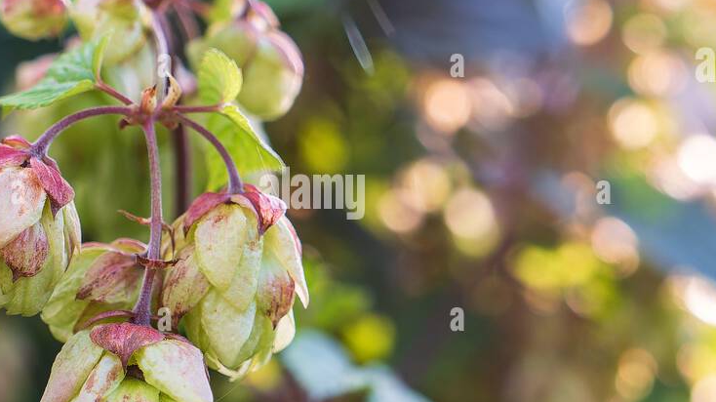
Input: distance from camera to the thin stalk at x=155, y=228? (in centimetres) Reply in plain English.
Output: It's 22.8 cm away.
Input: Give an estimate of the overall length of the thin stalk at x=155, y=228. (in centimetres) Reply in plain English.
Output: It's about 3.0 cm long.
